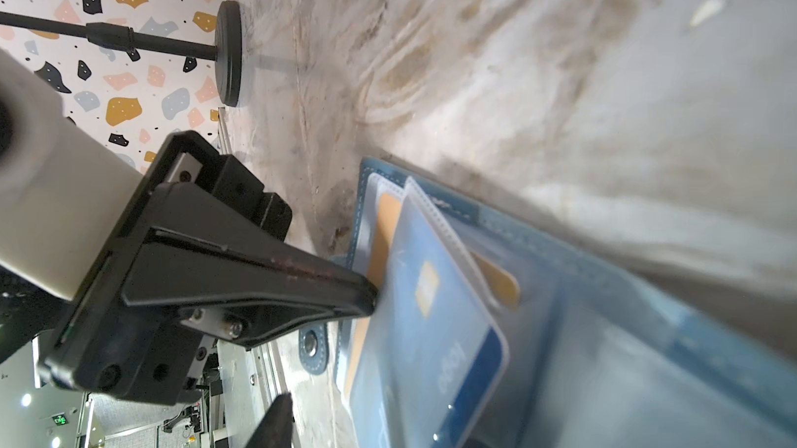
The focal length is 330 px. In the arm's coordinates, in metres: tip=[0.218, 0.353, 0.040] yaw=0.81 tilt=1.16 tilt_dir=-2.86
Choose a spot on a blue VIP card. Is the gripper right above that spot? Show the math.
Blue VIP card: pixel (432, 360)
Where the gripper would land: (374, 405)
Gap right in the picture ≈ 0.029 m
Gap up in the picture ≈ 0.022 m
Picture right, in the arm's axes = (cos(yaw), sin(yaw)) = (cos(0.81), sin(0.81)) = (0.689, 0.724)
Picture up, in the arm's axes = (-sin(yaw), cos(yaw)) = (-0.724, 0.689)
Move = gap right * picture right + gap up * picture up = 0.029 * (0.689, 0.724) + 0.022 * (-0.724, 0.689) = (0.004, 0.036) m
New position = tip + move = (0.218, 0.353) + (0.004, 0.036) = (0.222, 0.389) m
Distance to move = sqrt(0.004^2 + 0.036^2) = 0.036 m
Lined up (within 0.02 m)? 0.036 >= 0.02, so no
